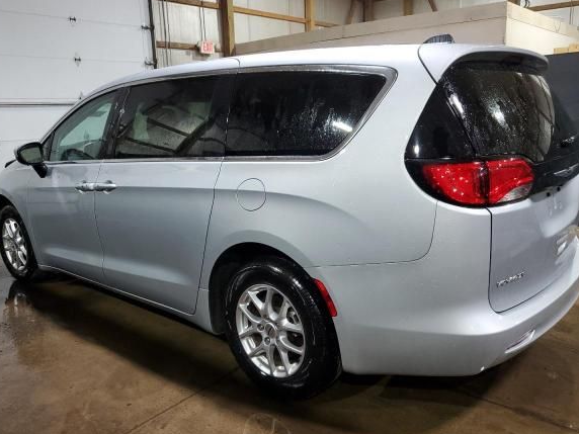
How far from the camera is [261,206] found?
2167 mm

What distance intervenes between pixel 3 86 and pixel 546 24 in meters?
8.46

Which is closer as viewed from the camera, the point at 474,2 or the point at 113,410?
the point at 113,410

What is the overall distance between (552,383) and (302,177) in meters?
1.63

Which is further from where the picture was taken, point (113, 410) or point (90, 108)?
point (90, 108)

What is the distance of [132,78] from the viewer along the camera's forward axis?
307 cm

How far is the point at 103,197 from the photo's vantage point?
9.71 feet

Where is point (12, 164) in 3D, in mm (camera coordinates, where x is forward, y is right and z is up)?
(3992, -2220, 422)

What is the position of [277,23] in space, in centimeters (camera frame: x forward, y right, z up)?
(1308, -31, 512)

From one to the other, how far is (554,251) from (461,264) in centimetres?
60

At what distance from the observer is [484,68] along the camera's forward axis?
2001 mm

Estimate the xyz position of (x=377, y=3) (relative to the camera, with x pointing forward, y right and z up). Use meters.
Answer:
(15.90, 2.83, 6.90)

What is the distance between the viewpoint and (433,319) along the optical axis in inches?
72.5

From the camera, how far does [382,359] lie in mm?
2004

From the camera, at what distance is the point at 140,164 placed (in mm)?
2779

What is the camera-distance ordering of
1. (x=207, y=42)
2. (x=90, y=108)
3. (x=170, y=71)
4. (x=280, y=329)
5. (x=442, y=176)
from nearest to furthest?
(x=442, y=176) < (x=280, y=329) < (x=170, y=71) < (x=90, y=108) < (x=207, y=42)

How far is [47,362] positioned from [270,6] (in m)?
11.7

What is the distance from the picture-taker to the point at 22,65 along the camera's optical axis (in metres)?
6.75

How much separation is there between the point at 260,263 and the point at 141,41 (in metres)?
7.08

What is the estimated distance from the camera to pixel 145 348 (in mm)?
3002

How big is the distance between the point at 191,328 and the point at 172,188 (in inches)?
44.3

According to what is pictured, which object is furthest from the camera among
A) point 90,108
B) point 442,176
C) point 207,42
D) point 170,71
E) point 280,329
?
point 207,42
